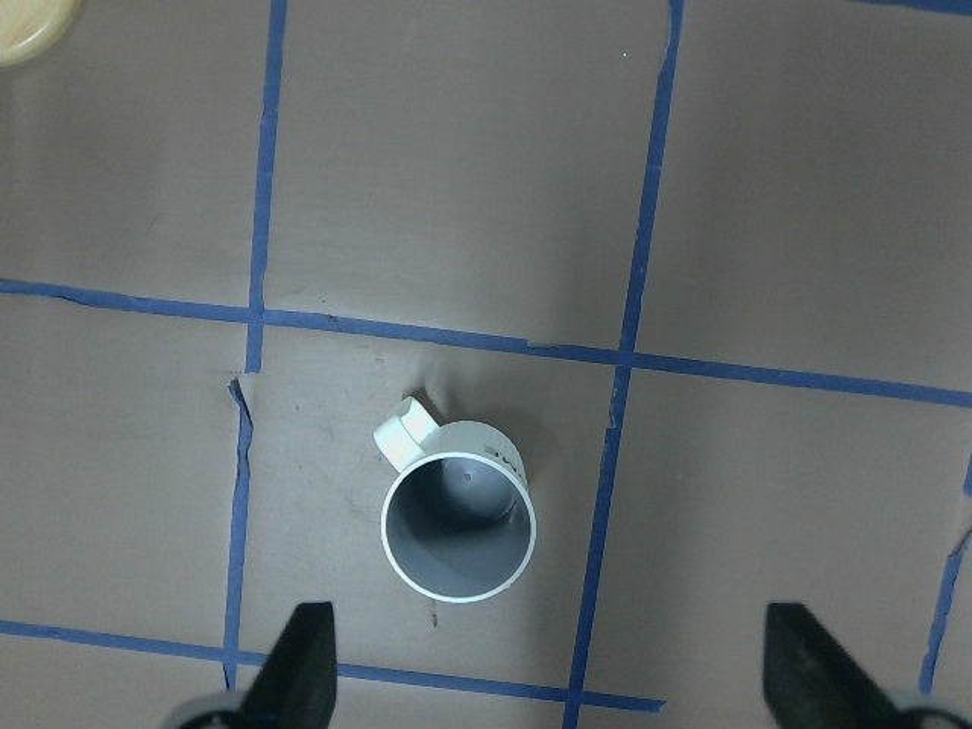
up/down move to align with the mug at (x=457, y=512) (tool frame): down by 7.4 centimeters
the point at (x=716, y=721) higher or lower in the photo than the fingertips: lower
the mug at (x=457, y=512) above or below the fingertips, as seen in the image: above
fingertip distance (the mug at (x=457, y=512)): 32.0 centimeters
